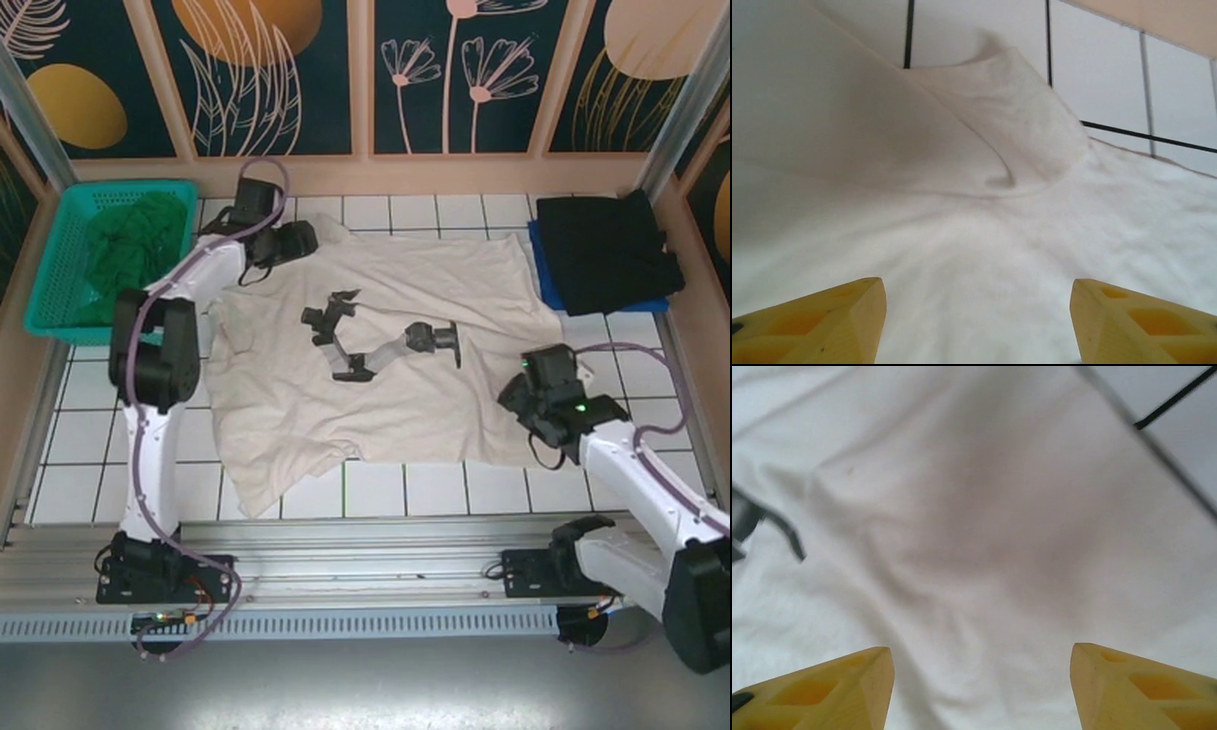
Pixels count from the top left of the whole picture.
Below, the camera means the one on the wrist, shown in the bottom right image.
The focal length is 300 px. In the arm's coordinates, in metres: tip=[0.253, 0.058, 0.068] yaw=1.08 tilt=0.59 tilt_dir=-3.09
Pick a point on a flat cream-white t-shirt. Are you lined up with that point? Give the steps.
Flat cream-white t-shirt: pixel (983, 557)
Spot straight below the gripper: (1020, 623)
Gap right in the picture ~ -0.019 m
Gap up in the picture ~ 0.034 m
Picture right, in the arm's axes = (cos(yaw), sin(yaw)) = (cos(1.08), sin(1.08)) = (0.471, 0.882)
Picture up, in the arm's axes = (-sin(yaw), cos(yaw)) = (-0.882, 0.471)
Move = gap right * picture right + gap up * picture up = -0.019 * (0.471, 0.882) + 0.034 * (-0.882, 0.471) = (-0.039, -0.001) m
New position = tip + move = (0.253, 0.058) + (-0.039, -0.001) = (0.214, 0.057) m
Distance to move = sqrt((-0.039)**2 + (-0.001)**2) = 0.039 m
Lined up (within 0.02 m)? 0.039 >= 0.02, so no
